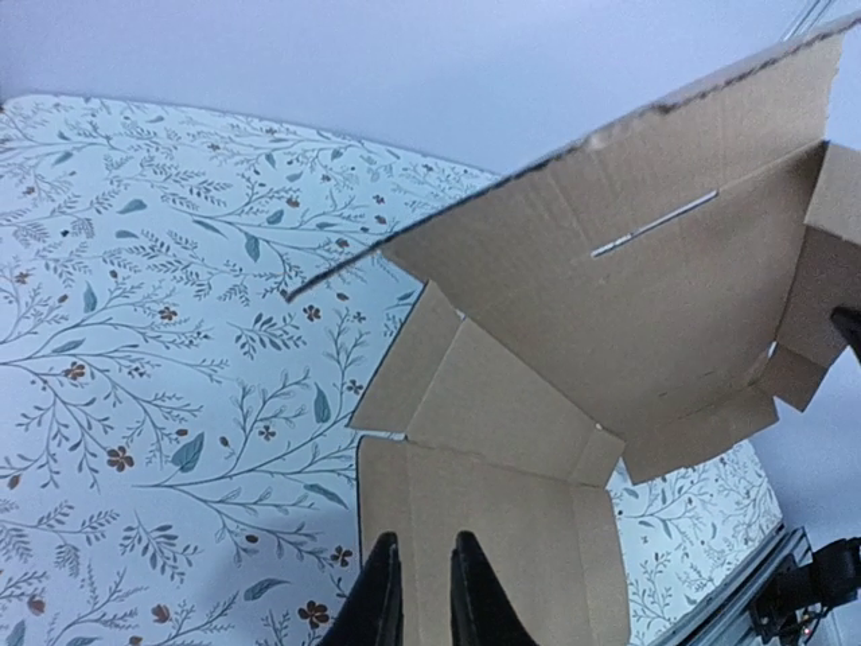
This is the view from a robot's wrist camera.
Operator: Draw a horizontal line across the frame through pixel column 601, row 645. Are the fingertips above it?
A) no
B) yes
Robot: B) yes
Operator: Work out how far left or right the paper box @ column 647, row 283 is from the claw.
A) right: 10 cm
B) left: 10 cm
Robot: A) right: 10 cm
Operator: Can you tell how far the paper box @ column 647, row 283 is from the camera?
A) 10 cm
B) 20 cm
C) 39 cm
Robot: B) 20 cm
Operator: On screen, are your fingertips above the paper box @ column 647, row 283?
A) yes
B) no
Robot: B) no
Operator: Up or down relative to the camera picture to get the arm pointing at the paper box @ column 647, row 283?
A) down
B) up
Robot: B) up
